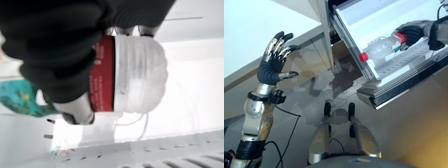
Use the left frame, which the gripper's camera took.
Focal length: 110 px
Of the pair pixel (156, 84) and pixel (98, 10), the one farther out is pixel (156, 84).
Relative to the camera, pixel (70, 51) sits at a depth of 4.9 cm.
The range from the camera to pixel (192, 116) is 24.9 cm.
